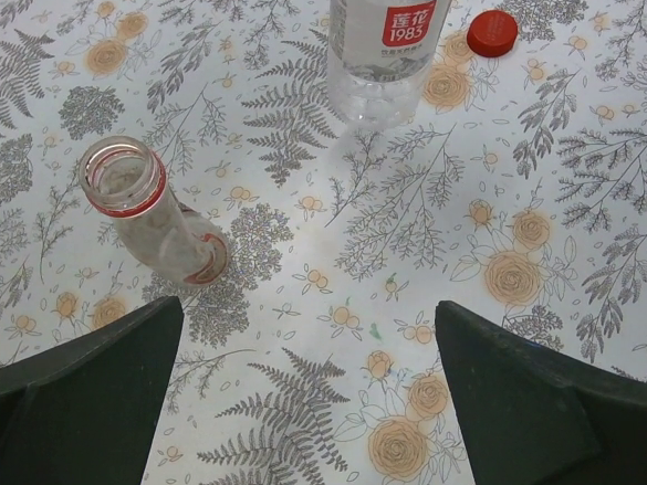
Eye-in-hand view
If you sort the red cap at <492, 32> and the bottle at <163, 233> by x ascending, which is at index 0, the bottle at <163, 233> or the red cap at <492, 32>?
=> the bottle
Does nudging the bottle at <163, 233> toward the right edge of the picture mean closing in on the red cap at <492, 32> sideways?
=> yes
